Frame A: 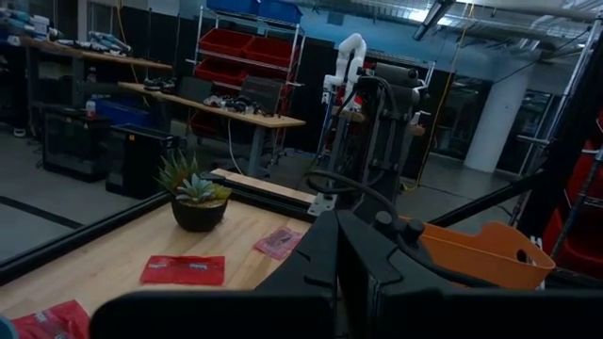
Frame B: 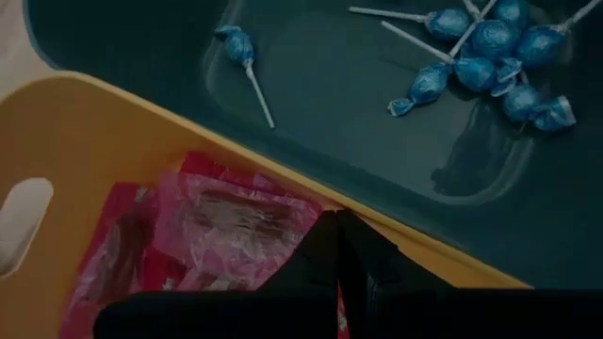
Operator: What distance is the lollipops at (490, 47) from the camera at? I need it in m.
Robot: 0.195 m.
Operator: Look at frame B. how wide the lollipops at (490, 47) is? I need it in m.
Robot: 0.027 m.
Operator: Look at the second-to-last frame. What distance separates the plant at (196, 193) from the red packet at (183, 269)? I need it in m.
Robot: 0.129 m.
